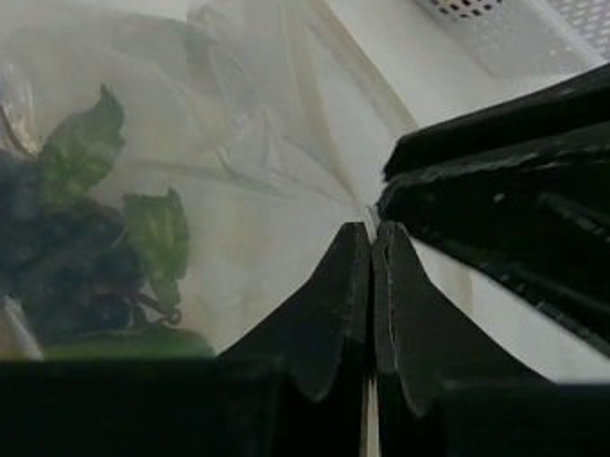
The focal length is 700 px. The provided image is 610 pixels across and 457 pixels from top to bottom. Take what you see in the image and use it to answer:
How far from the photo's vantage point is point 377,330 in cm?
9.5

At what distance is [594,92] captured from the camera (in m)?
0.155

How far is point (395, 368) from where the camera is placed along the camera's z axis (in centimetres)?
7.6

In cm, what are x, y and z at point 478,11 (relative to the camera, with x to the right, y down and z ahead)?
(11.6, -14.6, 45.2)

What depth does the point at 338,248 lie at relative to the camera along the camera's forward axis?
0.420ft

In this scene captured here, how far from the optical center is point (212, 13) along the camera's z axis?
401mm

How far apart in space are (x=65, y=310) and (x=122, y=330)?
0.028 meters

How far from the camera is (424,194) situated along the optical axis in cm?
15.8

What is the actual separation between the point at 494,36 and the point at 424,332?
16.52 inches

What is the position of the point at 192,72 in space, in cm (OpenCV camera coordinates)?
(-6.2, -8.7, 39.0)

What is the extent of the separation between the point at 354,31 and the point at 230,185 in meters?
0.146

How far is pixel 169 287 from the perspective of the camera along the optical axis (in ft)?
1.166

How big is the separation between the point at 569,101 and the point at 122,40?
0.911 ft

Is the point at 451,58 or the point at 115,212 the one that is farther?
the point at 451,58

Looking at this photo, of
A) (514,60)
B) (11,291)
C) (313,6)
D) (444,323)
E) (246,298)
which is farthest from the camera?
(514,60)

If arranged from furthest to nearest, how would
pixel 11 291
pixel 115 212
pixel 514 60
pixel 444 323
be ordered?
pixel 514 60 → pixel 115 212 → pixel 11 291 → pixel 444 323

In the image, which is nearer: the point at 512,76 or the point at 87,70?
the point at 87,70

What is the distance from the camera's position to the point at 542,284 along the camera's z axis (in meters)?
0.160

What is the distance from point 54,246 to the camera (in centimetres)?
32.9

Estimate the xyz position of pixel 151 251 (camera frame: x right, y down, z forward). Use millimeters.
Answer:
(-74, 11, 354)

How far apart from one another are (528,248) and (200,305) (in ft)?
0.761

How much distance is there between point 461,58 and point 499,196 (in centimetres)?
37.7

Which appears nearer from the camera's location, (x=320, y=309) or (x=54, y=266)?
(x=320, y=309)
